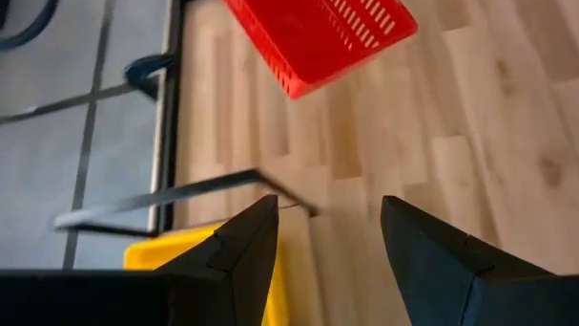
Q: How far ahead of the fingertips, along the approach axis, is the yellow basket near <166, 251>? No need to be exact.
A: 7 in
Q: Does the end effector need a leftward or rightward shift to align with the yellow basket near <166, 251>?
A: left
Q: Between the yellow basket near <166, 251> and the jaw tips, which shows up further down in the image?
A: the yellow basket near <166, 251>
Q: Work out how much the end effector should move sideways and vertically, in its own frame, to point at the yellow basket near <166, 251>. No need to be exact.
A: 6 in left / 6 in down
